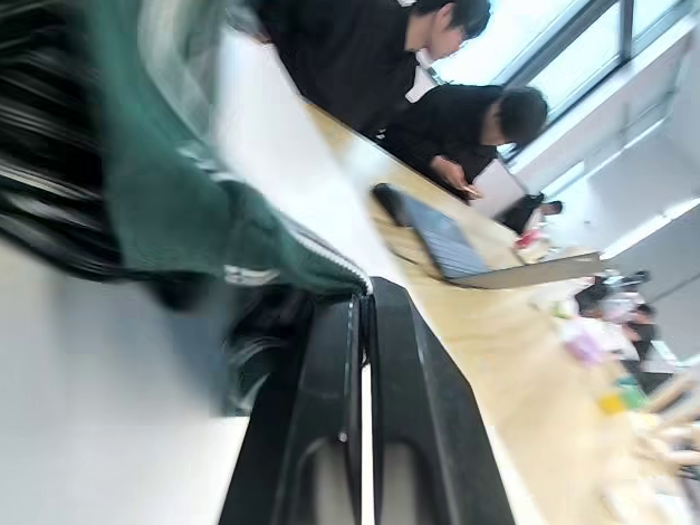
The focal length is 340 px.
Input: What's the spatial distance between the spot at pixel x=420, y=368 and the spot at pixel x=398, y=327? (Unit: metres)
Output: It comes to 0.010 m.
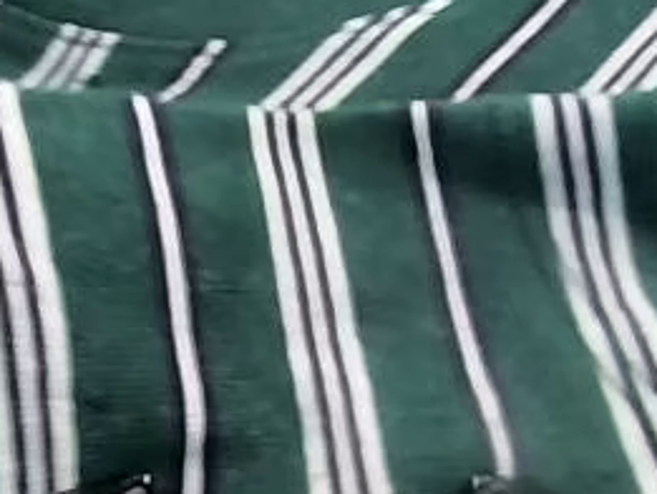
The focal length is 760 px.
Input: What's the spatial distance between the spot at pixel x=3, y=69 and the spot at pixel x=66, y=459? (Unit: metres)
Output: It comes to 0.093 m.
